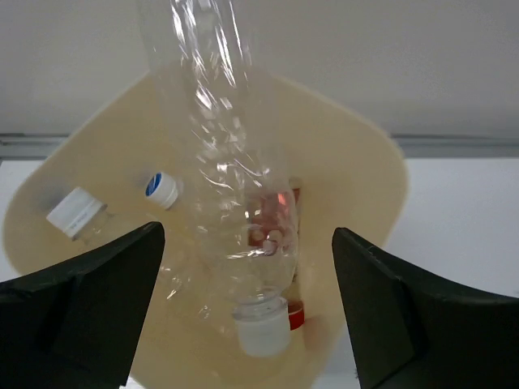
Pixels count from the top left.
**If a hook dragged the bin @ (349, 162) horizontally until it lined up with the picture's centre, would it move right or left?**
left

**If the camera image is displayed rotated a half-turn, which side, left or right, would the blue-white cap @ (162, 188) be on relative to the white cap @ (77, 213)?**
left

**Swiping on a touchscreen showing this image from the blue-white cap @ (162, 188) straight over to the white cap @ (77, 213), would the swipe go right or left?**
left

